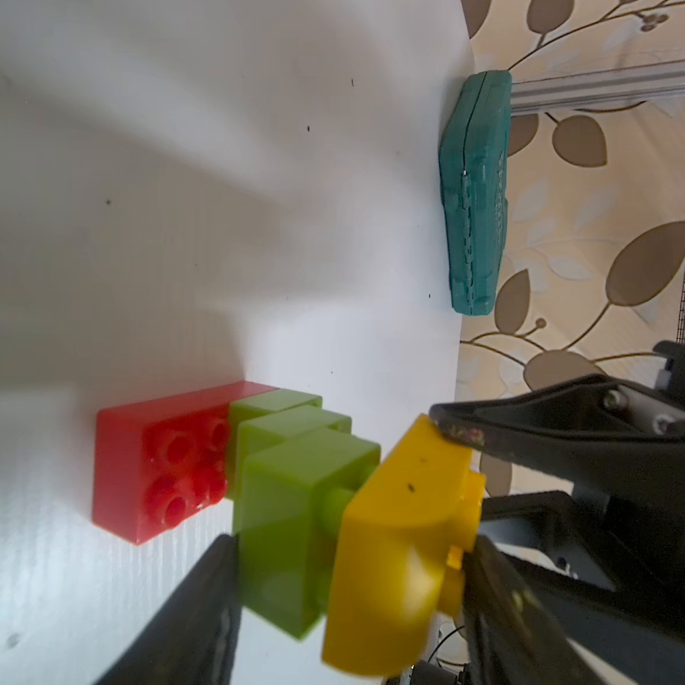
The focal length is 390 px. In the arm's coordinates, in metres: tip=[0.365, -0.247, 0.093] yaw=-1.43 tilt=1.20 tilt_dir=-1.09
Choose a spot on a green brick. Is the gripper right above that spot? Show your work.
Green brick: at (297, 499)
Going straight down, the gripper lands at: (192, 507)
Error right in the picture ≈ -0.015 m (as if seen from straight overhead; perspective puts the point's pixel right of the landing spot)
Error up in the picture ≈ 0.020 m
Picture right, in the arm's axes = (cos(yaw), sin(yaw)) = (cos(-1.43), sin(-1.43)) = (0.140, -0.990)
Picture up, in the arm's axes = (-sin(yaw), cos(yaw)) = (0.990, 0.140)
Move = error right × picture right + error up × picture up = -0.015 × (0.140, -0.990) + 0.020 × (0.990, 0.140) = (0.018, 0.018) m
Target = tip + move = (0.365, -0.247) + (0.018, 0.018) = (0.383, -0.229) m
Distance to move = √(0.018² + 0.018²) = 0.025 m
Lined up (within 0.02 m)? 0.025 ≥ 0.02, so no
